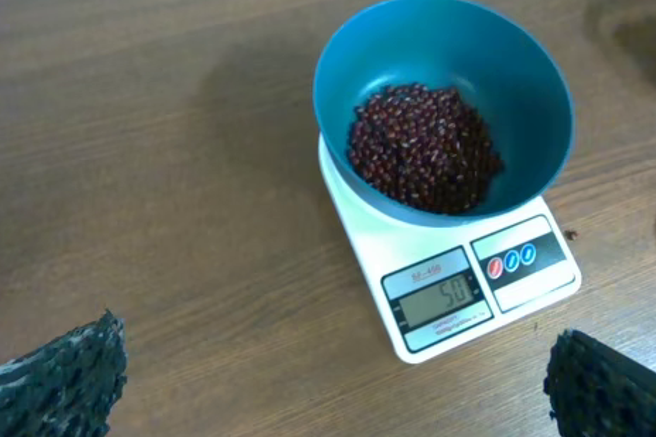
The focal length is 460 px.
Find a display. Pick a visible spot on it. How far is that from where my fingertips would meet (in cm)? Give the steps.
Where the fingertips would meet: at (340, 351), depth ≈ 9.5 cm
Display: at (443, 296), depth ≈ 32.6 cm
Forward = object depth - fingertip depth = 32.6 - 9.5 = 23.1 cm
Right of the fingertips ≈ 7.1 cm
Down from the fingertips ≈ 4.3 cm
Straight-line distance = √(forward² + right² + down²) = √(23.1² + 7.1² + 4.3²) = 24.5 cm
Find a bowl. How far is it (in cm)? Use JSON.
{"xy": [433, 40], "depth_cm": 35.2}
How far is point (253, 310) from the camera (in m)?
0.328
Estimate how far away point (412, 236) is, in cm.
33.6
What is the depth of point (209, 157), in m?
0.375
